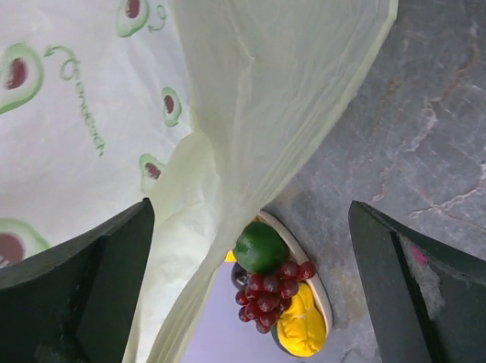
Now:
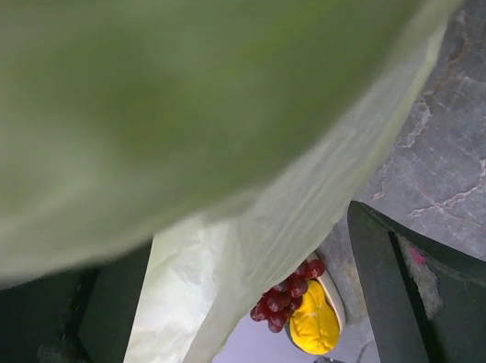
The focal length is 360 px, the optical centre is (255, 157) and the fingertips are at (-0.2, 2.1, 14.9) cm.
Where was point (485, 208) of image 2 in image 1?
[482, 210]
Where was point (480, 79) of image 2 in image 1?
out of view
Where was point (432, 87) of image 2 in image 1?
[440, 94]
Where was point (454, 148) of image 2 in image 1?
[457, 152]
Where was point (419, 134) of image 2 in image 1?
[424, 138]
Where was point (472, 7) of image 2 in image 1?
[484, 21]
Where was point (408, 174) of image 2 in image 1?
[409, 177]
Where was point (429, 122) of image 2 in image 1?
[434, 127]
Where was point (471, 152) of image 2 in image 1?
[473, 156]
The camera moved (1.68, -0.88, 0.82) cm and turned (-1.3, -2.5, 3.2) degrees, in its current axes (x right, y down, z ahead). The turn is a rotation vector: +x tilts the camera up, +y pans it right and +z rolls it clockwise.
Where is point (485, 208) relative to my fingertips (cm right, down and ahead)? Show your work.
Match in image 1: (482, 210)
Lens distortion: small
Without the rotation = (482, 210) rotated by (1.3, 2.5, -3.2) degrees = (506, 190)
Parallax in x = 506 - 485 = 21 px
Pixels from centre = 506 - 255 = 251 px
Depth = (focal length * move right - pixels from centre * move ahead) / parallax = (360 * 1.68 - 251 * 0.82) / 21 = (604.8 - 205.82) / 21 = 398.98 / 21 = 19.0 cm
Right of the camera ≈ 12.3 cm
Down from the camera ≈ 2.7 cm
Offset = (right, down, depth) - fingertips = (12.3, 2.7, 19.0) - (-0.2, 2.1, 14.9) = (12.5, 0.6, 4.1) cm
Would closing now pinch that exact spot? no
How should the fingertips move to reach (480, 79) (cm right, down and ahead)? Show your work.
Match in image 1: out of view, so can't triangulate
Depth by eye ≈ 15.0 cm
Right of the camera = (x - centre x) * depth / focal length = (480 - 255) * 15.0 / 360 = 9.4 cm
Down from the camera = (y - centre y) * depth / focal length = (79 - 157) * 15.0 / 360 = -3.2 cm
Offset = (right, down, depth) - fingertips = (9.4, -3.2, 15.0) - (-0.2, 2.1, 14.9) = (9.6, -5.3, 0.1) cm
Would closing now pinch that exact spot? no
